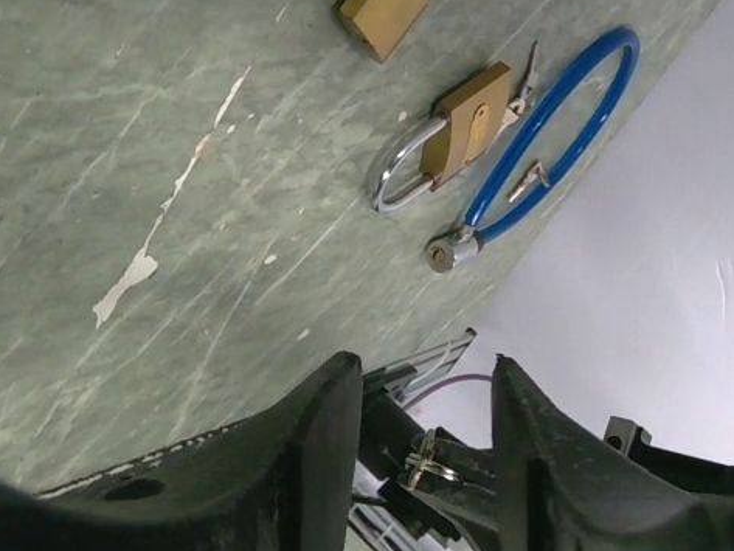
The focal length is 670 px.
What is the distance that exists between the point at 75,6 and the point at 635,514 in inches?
6.80

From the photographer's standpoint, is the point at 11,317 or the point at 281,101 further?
the point at 281,101

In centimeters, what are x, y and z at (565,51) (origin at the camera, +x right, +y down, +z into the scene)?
(13.5, -15.2, 44.3)

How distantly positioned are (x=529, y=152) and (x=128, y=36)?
39.7cm

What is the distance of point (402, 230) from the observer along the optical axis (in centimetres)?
43.7

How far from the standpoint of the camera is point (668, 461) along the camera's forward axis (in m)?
0.22

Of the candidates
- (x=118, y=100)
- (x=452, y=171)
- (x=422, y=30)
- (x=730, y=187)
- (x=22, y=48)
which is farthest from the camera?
(x=730, y=187)

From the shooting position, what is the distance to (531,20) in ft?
1.22

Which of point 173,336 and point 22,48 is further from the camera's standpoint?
point 173,336

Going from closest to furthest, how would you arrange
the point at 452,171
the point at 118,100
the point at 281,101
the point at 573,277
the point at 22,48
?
the point at 22,48, the point at 118,100, the point at 281,101, the point at 452,171, the point at 573,277

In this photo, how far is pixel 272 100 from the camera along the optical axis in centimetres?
25.3

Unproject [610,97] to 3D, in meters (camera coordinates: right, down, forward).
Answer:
(0.220, -0.162, 0.585)

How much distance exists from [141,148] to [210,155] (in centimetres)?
3.0

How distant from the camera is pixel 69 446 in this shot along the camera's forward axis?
313mm

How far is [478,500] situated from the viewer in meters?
0.16

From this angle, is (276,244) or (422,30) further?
(276,244)

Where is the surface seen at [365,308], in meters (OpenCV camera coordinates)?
(0.000, 0.023, 0.484)

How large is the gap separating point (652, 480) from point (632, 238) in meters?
0.77

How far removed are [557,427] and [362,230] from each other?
0.992 feet

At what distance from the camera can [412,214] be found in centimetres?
43.0

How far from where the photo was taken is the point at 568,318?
82.5cm

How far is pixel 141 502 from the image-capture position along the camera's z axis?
70 millimetres

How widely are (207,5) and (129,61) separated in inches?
1.10
